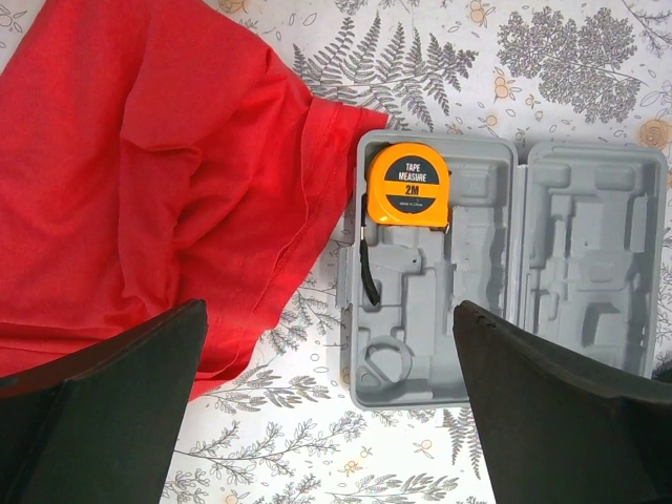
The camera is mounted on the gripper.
Splitting the photo down the middle, which half would be wrong to throw away if the part of the grey case located at <551, 244> is needed, left or right? right
Which side border of the image, left or right, has more space between it and the grey case located at <551, 244>? left
